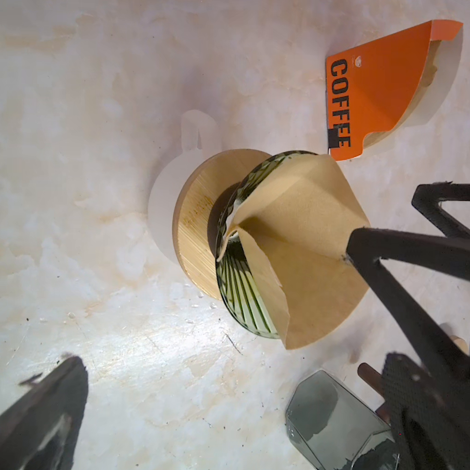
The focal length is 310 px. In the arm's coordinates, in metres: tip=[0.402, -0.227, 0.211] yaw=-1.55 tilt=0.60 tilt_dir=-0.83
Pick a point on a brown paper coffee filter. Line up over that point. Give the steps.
Brown paper coffee filter: pixel (304, 233)
Going straight down, the gripper lands at: (125, 244)
Offset right in the picture ≈ 0.092 m
Offset up in the picture ≈ 0.022 m
Picture right, in the arm's axes = (cos(yaw), sin(yaw)) = (cos(-1.55), sin(-1.55)) = (0.021, -1.000)
Picture up, in the arm's axes = (-sin(yaw), cos(yaw)) = (1.000, 0.021)
Move = offset right × picture right + offset up × picture up = 0.092 × (0.021, -1.000) + 0.022 × (1.000, 0.021) = (0.024, -0.092) m
Goal = tip + move = (0.402, -0.227) + (0.024, -0.092) = (0.426, -0.319) m
Length of the move = √(0.024² + (-0.092)²) = 0.095 m
Already lined up (within 0.02 m)? 0.095 ≥ 0.02, so no
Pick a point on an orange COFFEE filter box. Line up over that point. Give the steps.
Orange COFFEE filter box: pixel (384, 90)
Going straight down, the gripper lands at: (125, 244)
Offset right in the picture ≈ 0.229 m
Offset up in the picture ≈ 0.132 m
Picture right, in the arm's axes = (cos(yaw), sin(yaw)) = (cos(-1.55), sin(-1.55)) = (0.021, -1.000)
Picture up, in the arm's axes = (-sin(yaw), cos(yaw)) = (1.000, 0.021)
Move = offset right × picture right + offset up × picture up = 0.229 × (0.021, -1.000) + 0.132 × (1.000, 0.021) = (0.137, -0.226) m
Goal = tip + move = (0.402, -0.227) + (0.137, -0.226) = (0.539, -0.453) m
Length of the move = √(0.137² + (-0.226)²) = 0.264 m
Already lined up (within 0.02 m)? 0.264 ≥ 0.02, so no
